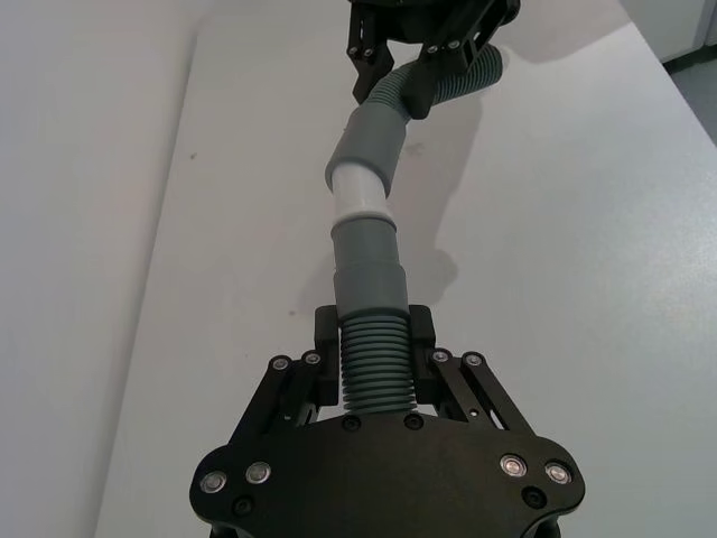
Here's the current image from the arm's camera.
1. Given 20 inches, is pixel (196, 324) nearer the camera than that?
Yes.
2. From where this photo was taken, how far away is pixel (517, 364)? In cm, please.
28.0 centimetres.
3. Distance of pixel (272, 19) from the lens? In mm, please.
735 millimetres.
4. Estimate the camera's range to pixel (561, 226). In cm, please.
33.3 centimetres.
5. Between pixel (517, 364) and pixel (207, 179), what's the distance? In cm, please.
38.3 centimetres.
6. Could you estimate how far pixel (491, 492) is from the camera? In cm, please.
9.1 centimetres.
